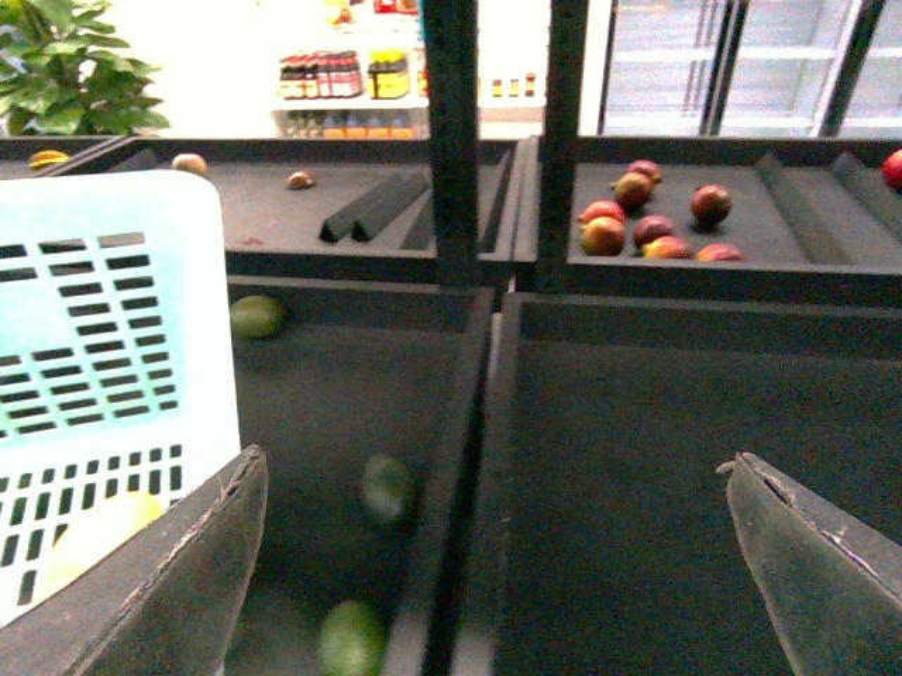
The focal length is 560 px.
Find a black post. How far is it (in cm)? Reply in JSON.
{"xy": [448, 20], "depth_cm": 62.9}
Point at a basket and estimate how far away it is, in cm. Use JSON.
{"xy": [117, 379], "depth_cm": 37.8}
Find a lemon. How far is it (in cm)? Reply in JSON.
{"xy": [353, 634], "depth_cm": 43.5}
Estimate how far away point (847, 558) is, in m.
0.072
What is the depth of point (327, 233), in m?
1.168
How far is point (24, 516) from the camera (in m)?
0.371
